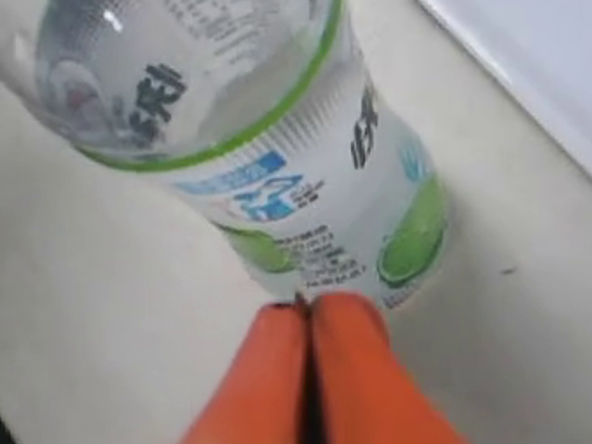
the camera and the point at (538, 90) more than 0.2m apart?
Yes.
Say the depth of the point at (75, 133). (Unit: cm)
15.9
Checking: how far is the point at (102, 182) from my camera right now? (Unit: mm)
351
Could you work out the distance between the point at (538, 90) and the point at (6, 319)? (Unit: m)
0.220
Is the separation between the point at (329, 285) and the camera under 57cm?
Yes.
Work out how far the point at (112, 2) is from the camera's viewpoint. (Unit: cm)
13.8
